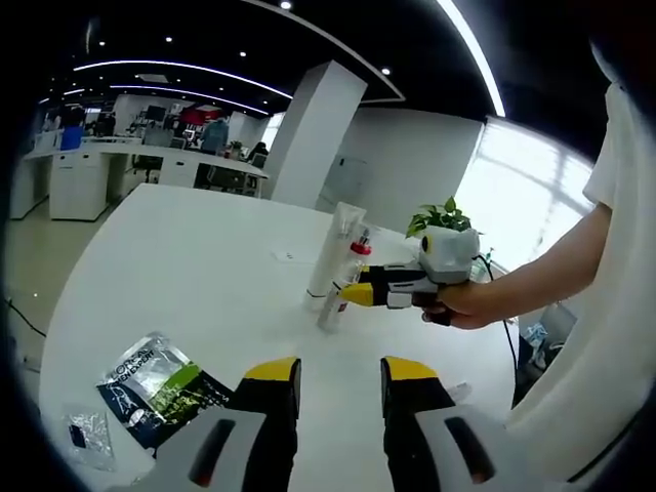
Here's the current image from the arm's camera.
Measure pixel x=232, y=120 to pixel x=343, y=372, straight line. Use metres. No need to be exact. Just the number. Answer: 6.3
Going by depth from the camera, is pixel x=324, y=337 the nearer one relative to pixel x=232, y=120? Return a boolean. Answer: true
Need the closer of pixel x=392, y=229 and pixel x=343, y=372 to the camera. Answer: pixel x=343, y=372
